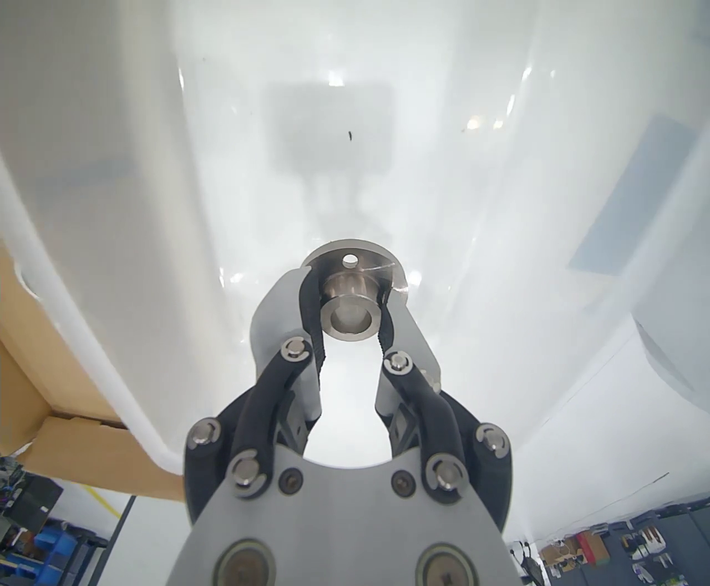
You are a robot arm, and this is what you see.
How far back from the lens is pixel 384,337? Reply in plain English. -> The distance from the camera to pixel 384,337 comes out to 0.11 m.
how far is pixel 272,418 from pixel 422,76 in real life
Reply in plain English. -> From pixel 422,76 to pixel 272,418 it is 0.16 m.
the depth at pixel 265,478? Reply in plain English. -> In this image, the depth of pixel 265,478 is roughly 0.06 m.
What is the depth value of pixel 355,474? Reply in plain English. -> The range from the camera to pixel 355,474 is 0.06 m.
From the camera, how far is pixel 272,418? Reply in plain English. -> The range from the camera to pixel 272,418 is 0.07 m.
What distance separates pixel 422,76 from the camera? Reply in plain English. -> From where the picture was taken, pixel 422,76 is about 0.12 m away.
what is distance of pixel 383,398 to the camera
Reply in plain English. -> The distance between the lens and pixel 383,398 is 0.09 m.
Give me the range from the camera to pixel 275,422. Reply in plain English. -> The range from the camera to pixel 275,422 is 0.07 m.
